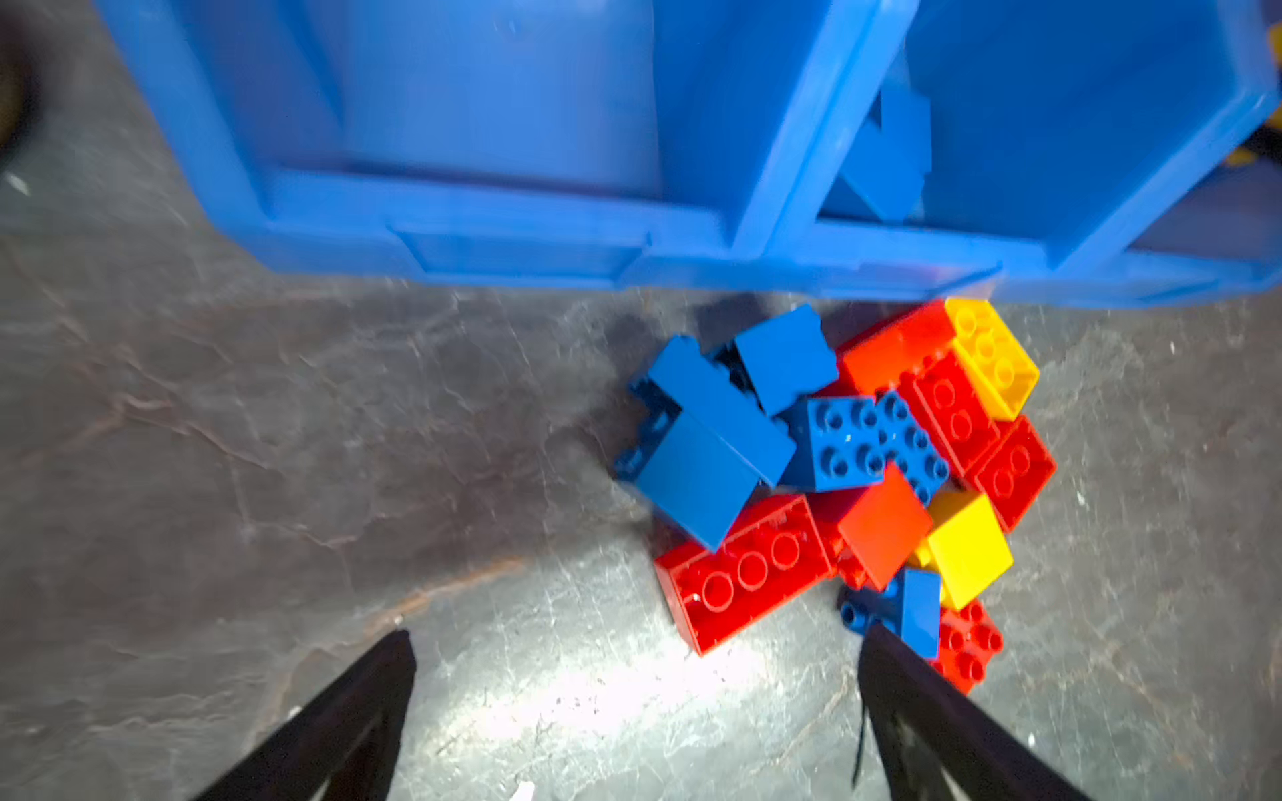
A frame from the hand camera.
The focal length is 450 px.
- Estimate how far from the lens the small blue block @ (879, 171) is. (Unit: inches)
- Around 7.8 in.
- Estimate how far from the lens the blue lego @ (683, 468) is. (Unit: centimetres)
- Around 16.1 cm.
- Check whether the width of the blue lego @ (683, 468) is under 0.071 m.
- Yes.
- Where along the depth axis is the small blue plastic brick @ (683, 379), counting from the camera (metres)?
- Around 0.165 m.
